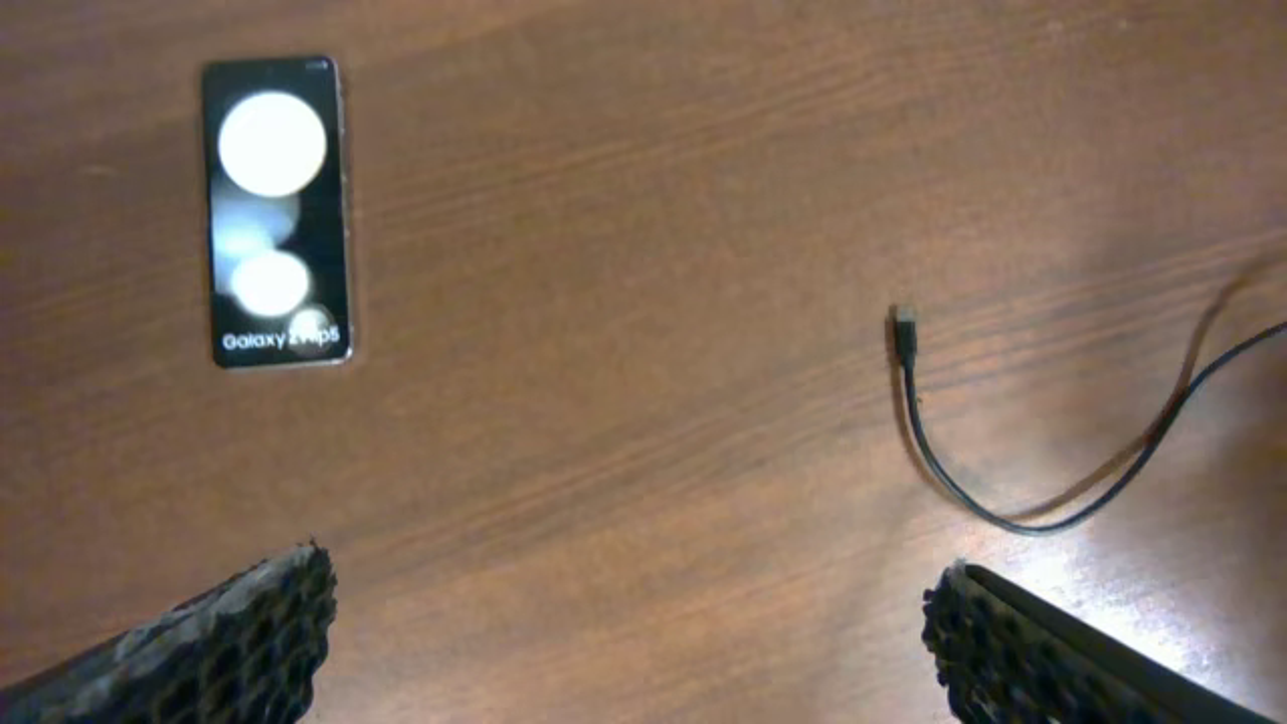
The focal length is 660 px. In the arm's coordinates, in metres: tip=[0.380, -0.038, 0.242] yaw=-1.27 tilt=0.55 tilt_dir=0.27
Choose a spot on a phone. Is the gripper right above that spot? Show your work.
Phone: pixel (270, 99)
Where the gripper would land: (632, 473)
Error right in the image: about -0.198 m
Error up in the image: about 0.198 m
Image right, in the arm's axes = (cos(yaw), sin(yaw)) = (cos(-1.27), sin(-1.27)) = (0.296, -0.955)
Image up, in the arm's axes = (-sin(yaw), cos(yaw)) = (0.955, 0.296)
Move = error right * image right + error up * image up = -0.198 * (0.296, -0.955) + 0.198 * (0.955, 0.296) = (0.130, 0.248) m
Goal = tip + move = (0.380, -0.038) + (0.130, 0.248) = (0.510, 0.210) m
Length of the move = sqrt(0.130^2 + 0.248^2) = 0.280 m
Lined up (within 0.02 m)? 0.280 >= 0.02, so no
